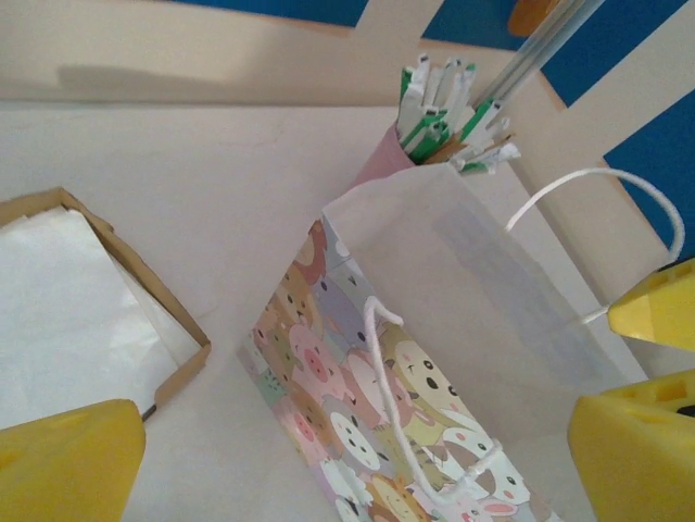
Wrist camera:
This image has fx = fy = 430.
How far must the jaws travel forward to reach the level of the box near column 164, row 315? Report lengths in millimetres.

271

Does reaching the box near column 164, row 315 mean moving the hand left or right?

left

